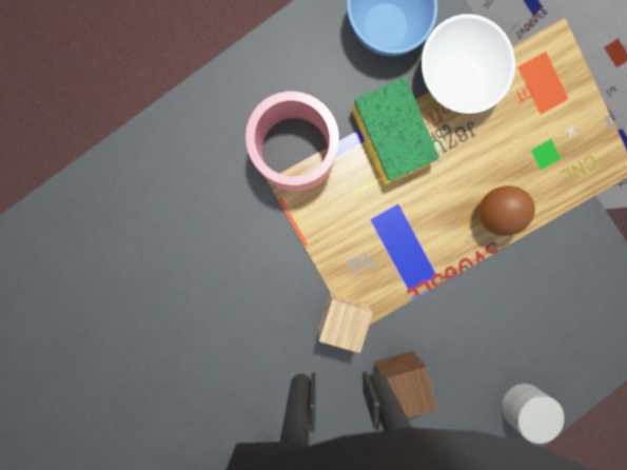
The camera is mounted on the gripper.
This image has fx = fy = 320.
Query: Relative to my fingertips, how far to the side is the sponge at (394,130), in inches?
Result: 3 in to the right.
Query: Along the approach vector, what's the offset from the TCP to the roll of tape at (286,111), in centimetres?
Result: 21 cm.
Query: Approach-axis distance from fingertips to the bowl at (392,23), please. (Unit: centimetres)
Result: 23 cm.
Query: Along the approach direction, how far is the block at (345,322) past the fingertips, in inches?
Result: 8 in.
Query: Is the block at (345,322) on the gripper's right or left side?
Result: Right.
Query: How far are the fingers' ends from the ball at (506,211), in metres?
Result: 0.28 m.
